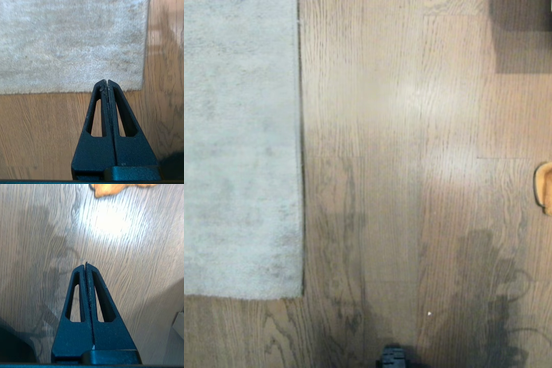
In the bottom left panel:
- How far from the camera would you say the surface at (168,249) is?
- 488 mm.
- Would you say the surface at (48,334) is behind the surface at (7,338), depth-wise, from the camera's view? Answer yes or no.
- Yes.
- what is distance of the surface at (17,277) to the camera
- 476 mm.
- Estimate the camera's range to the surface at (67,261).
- 477 mm.
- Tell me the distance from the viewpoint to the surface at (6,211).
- 416 mm.
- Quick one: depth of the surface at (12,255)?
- 454 mm.
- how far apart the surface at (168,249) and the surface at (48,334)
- 466 mm.
